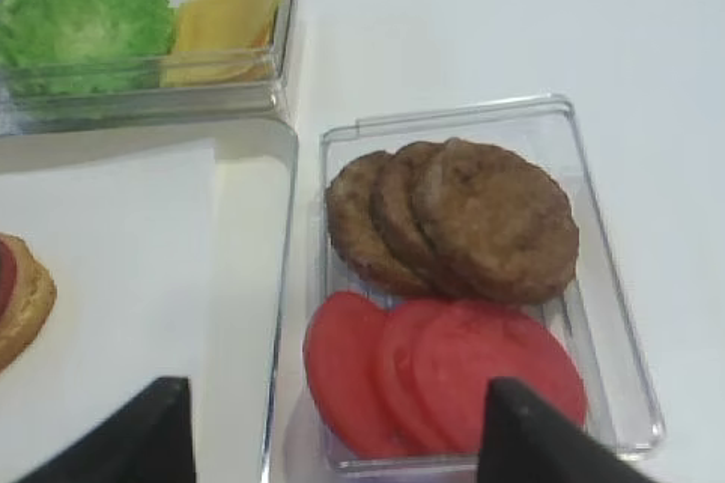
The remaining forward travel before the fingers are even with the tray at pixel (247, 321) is 25.3 cm.
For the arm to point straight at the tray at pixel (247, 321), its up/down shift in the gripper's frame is 9.6 cm down.
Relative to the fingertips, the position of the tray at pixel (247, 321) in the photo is higher.
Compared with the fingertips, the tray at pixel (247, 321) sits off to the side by 4.7 cm to the left.
